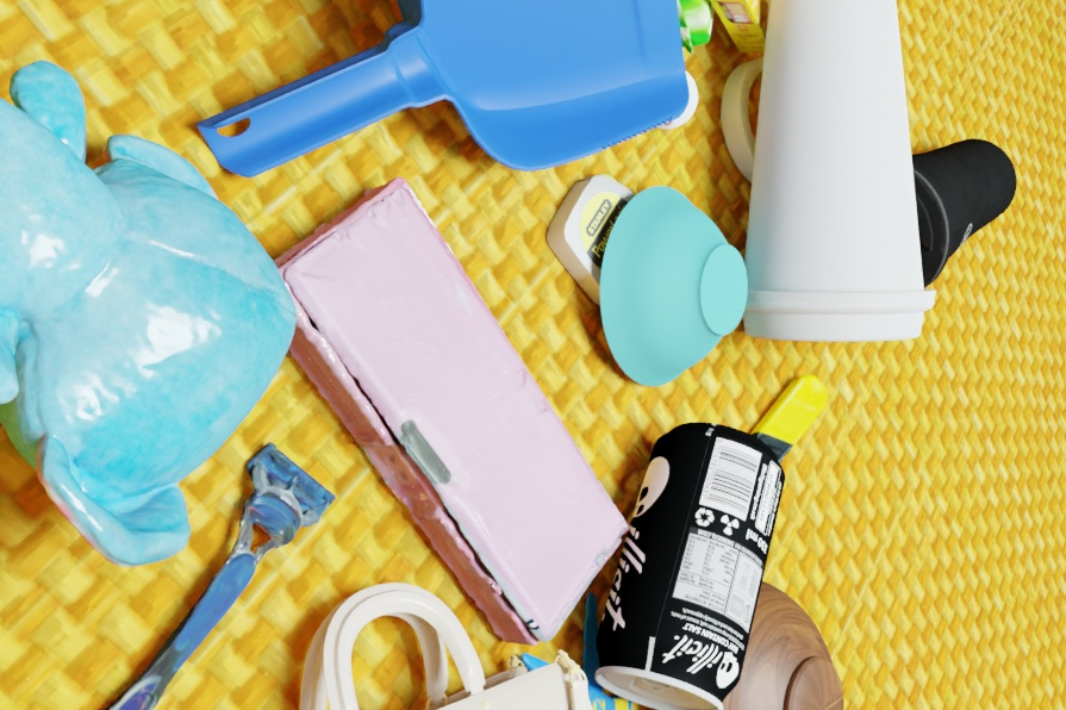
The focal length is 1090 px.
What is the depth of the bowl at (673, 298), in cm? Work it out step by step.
Edge pixels: (665, 186), (665, 384)
Physical size ~ 11.8 cm
Size in pixels = 384 - 186 = 198 px
Depth = focal length * physical size / size in pixels = 1090 * 11.8 / 198 = 65.0 cm
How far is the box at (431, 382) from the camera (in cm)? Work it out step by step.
Edge pixels: (322, 225), (573, 609)
Physical size ~ 22.7 cm
Size in pixels = sqrt((573 - 322)**2 + (609 - 225)**2) = 459 px
Depth = focal length * physical size / size in pixels = 1090 * 22.7 / 459 = 53.9 cm
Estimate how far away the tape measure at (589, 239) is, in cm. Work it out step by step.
Edge pixels: (611, 176), (577, 284)
Physical size ~ 6.6 cm
Size in pixels = sqrt((611 - 577)**2 + (284 - 176)**2) = 113 px
Depth = focal length * physical size / size in pixels = 1090 * 6.6 / 113 = 63.7 cm
